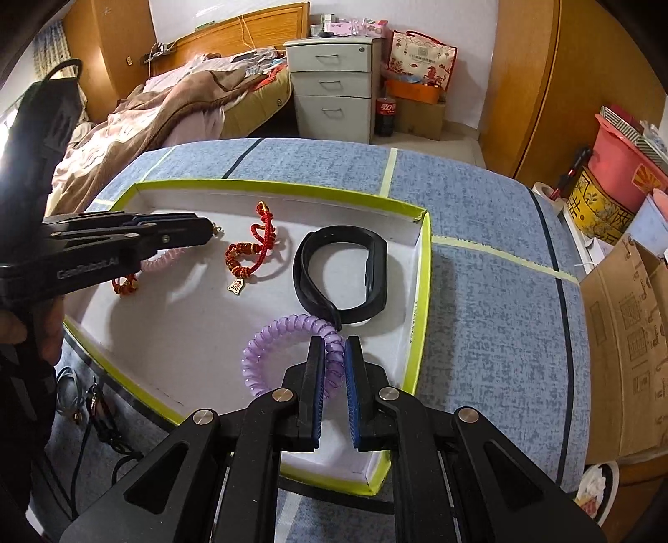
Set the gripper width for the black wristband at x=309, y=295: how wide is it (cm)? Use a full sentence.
The true width of the black wristband at x=309, y=295 is 5.1 cm.

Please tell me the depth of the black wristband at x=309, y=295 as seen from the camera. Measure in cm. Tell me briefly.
The black wristband at x=309, y=295 sits 13.6 cm from the camera.

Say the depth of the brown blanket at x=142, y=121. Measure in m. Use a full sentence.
Seen from the camera, the brown blanket at x=142, y=121 lies at a depth of 0.692 m.

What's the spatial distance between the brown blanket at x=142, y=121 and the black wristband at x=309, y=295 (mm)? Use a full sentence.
The distance of the brown blanket at x=142, y=121 from the black wristband at x=309, y=295 is about 1167 mm.

